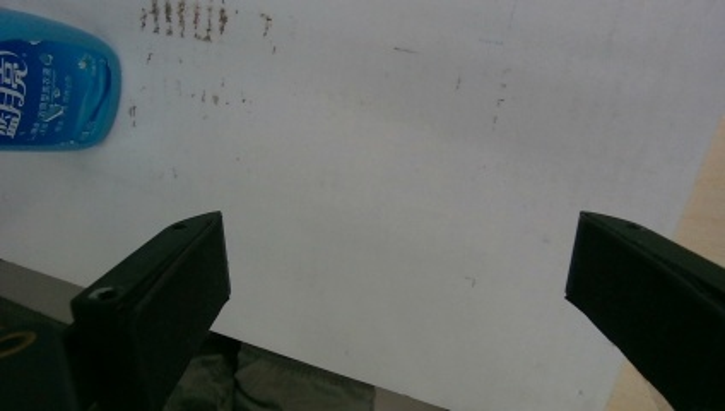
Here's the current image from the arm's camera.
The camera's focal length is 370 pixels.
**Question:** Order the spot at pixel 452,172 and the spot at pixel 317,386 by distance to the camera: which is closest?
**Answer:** The spot at pixel 452,172

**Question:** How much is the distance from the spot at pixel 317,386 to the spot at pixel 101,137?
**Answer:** Roughly 11.9 inches

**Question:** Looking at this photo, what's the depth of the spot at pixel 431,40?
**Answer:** Roughly 9.0 inches

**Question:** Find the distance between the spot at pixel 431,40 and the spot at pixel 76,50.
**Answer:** Roughly 9.3 inches

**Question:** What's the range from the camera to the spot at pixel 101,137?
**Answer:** Roughly 11.2 inches

